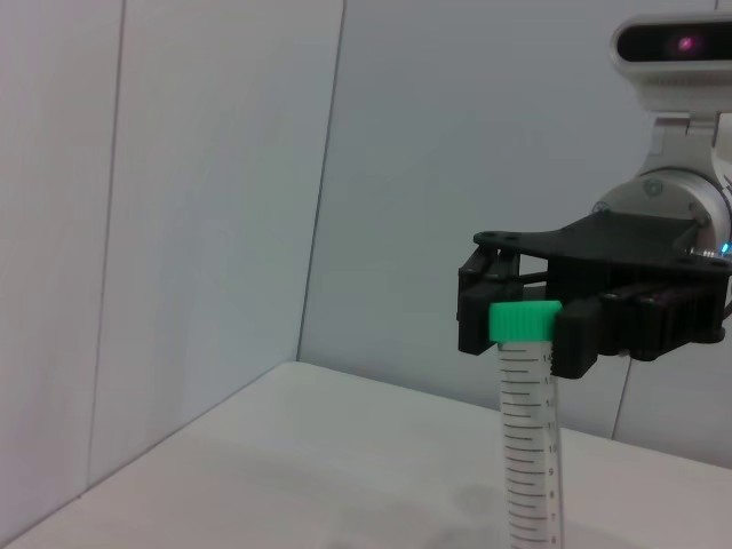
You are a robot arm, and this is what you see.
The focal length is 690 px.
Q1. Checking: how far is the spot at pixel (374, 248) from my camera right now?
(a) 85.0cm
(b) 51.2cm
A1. a

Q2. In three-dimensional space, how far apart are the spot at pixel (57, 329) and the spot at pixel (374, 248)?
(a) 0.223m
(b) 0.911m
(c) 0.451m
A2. c

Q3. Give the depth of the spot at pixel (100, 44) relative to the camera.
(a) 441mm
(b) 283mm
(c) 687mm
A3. a

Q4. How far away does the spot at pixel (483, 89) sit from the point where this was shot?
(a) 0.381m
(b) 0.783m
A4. b

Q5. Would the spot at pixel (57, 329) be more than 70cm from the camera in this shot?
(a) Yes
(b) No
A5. b

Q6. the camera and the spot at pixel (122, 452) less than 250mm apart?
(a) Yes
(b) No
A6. b

